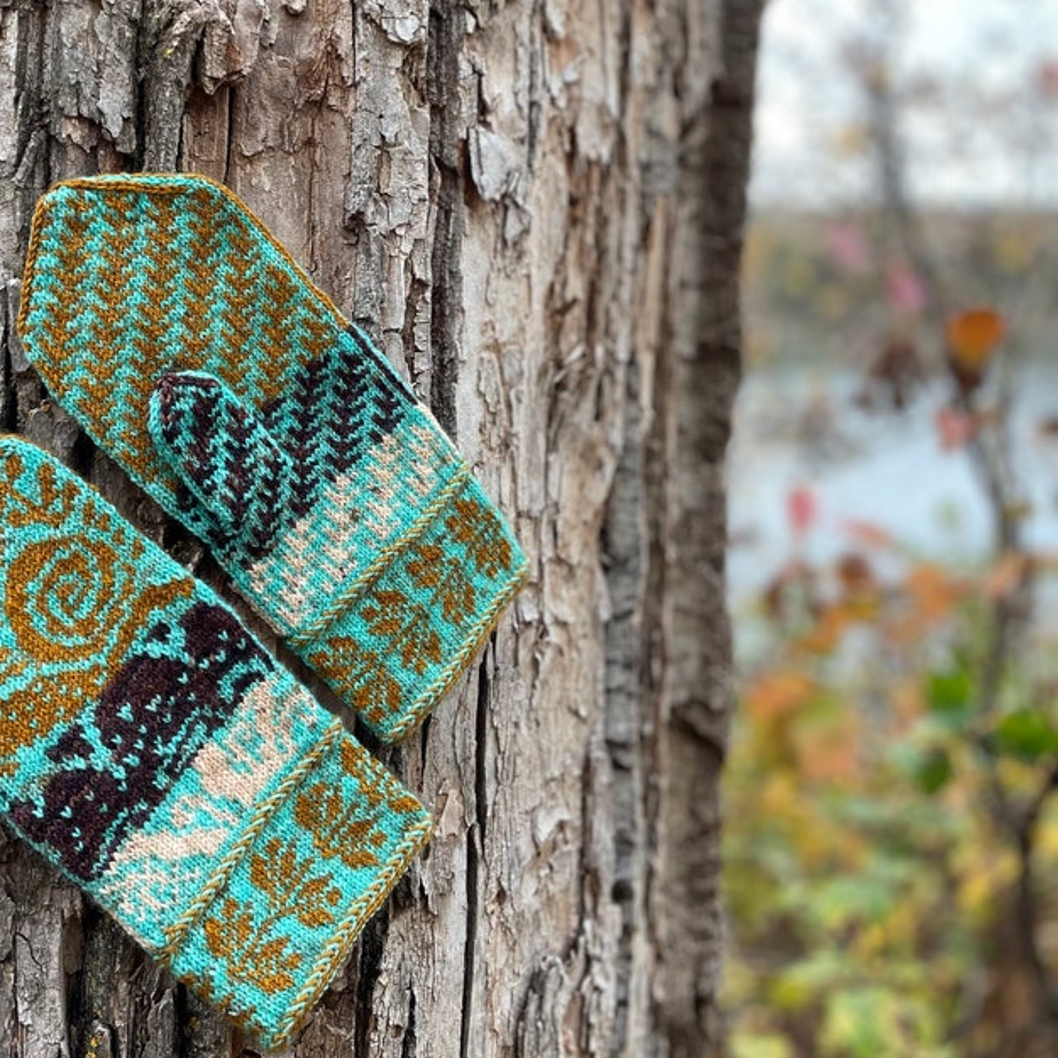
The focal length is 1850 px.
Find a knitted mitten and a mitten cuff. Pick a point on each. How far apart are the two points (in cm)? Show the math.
Knitted mitten: at (124, 723), depth ≈ 67.8 cm
Mitten cuff: at (302, 889), depth ≈ 68.6 cm
Gap across the image ≈ 9.1 cm
Depth gap = 68.6 - 67.8 = 0.8 cm
Total distance = sqrt(gap across the image^2 + depth gap^2) = sqrt(9.1^2 + 0.8^2) = 9.1 cm
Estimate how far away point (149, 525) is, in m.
0.692
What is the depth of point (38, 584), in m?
0.672
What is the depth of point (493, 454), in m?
0.728
